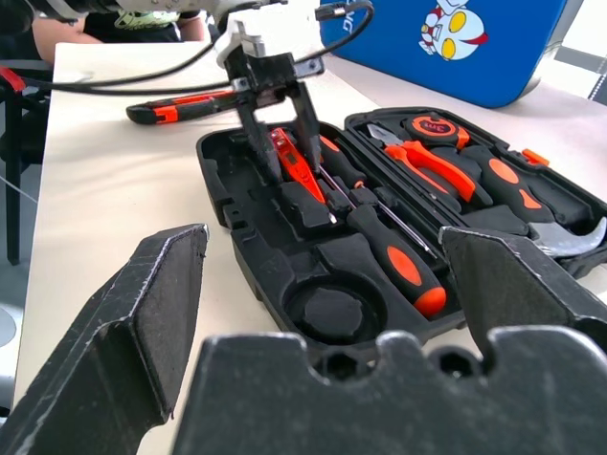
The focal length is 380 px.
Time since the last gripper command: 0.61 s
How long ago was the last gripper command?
The last gripper command was 0.61 s ago.
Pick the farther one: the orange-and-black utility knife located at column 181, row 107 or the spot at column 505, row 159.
The orange-and-black utility knife located at column 181, row 107
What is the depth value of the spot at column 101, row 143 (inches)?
14.2 in
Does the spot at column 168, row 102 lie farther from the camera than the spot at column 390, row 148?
Yes
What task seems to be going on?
Packing or unpacking a toolbox
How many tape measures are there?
One
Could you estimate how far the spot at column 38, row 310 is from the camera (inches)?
8.4 in
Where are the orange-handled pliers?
The pliers are in the open black tool case, next to the hammer.
